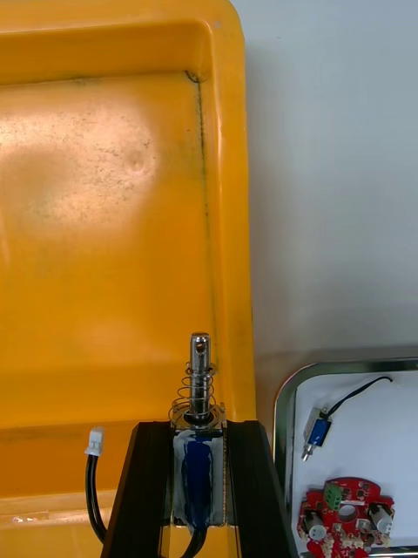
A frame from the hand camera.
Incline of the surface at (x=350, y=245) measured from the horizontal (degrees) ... 0
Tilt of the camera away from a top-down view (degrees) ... 17
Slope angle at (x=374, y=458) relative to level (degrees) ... 1
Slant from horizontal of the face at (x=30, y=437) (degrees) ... 81
